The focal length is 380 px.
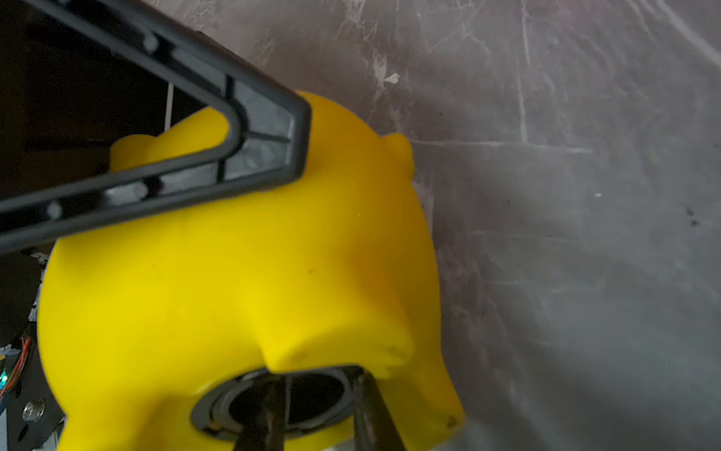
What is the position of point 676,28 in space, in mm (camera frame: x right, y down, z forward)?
(108, -64, 138)

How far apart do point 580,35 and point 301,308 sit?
0.15m

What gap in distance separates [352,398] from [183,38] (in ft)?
0.28

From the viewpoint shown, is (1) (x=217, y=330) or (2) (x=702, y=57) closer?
(1) (x=217, y=330)

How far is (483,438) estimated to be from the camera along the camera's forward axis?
13.0cm

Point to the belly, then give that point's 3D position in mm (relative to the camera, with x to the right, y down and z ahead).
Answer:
[227,291], at (-26, 11, 72)

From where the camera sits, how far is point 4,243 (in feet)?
0.20

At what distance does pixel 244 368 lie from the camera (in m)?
0.08

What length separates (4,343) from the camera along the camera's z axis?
0.25 metres

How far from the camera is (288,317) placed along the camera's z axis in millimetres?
70

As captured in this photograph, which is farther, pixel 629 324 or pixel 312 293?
pixel 629 324

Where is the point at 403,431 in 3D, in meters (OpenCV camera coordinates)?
(0.011, 0.051, 0.110)

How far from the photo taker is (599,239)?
131mm

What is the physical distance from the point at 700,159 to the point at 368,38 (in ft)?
0.49

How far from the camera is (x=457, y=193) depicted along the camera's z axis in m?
0.16

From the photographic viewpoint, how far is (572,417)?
4.80 inches

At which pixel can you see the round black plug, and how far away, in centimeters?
[216,413], 8.9 centimeters

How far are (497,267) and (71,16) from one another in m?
0.14

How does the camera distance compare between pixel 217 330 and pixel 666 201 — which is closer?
pixel 217 330
